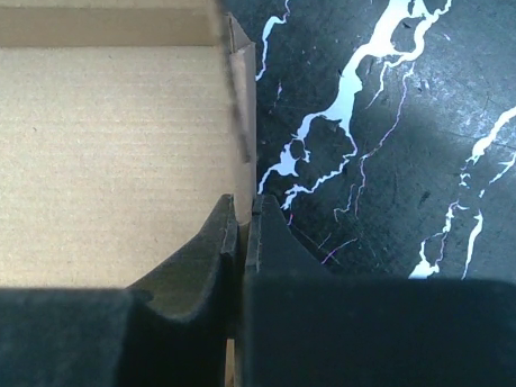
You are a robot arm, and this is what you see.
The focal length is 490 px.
| the box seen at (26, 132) forward distance from tips along the approach axis | 30 mm |
| the box lateral displacement relative to the gripper | left 77 mm |
